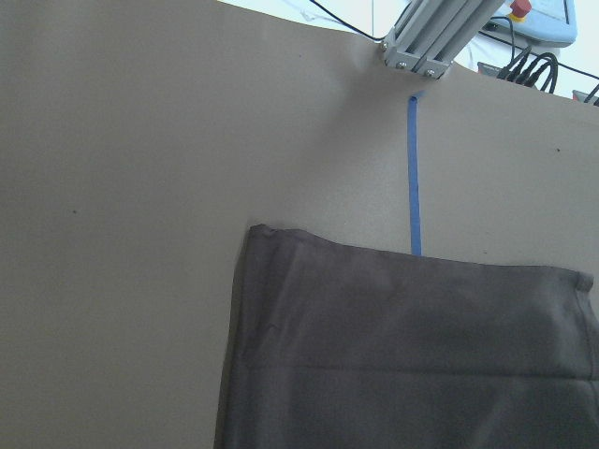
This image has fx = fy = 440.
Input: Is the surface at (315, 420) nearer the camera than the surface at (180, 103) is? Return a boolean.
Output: true
